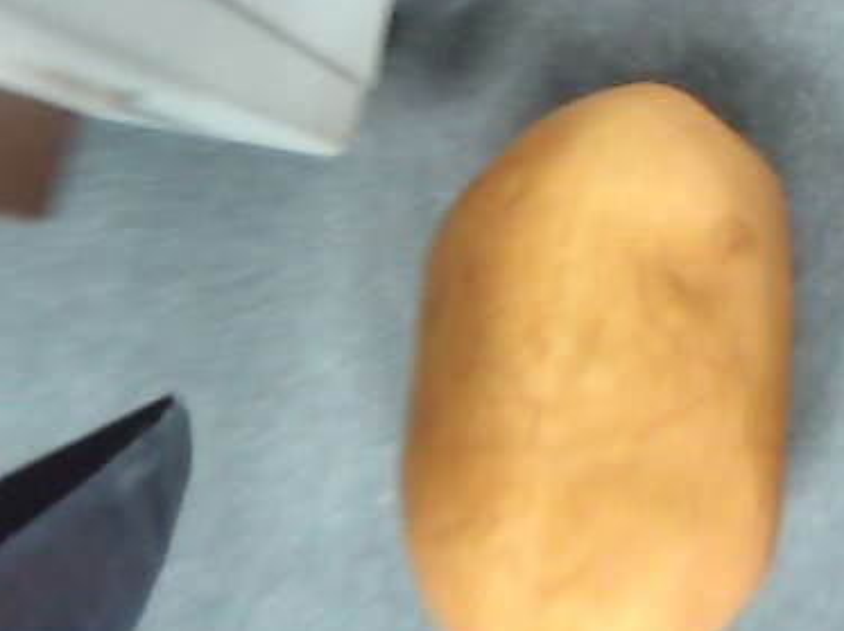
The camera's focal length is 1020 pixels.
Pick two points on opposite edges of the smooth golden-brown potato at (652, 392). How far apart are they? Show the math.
Actual size ≈ 5.5 cm
Edge pixels: (415, 380), (783, 400)
Apparent size = √((783 - 415)² + (400 - 380)²) = 369 px
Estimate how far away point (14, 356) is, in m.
0.215
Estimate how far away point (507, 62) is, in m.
0.204
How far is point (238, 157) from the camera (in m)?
0.212
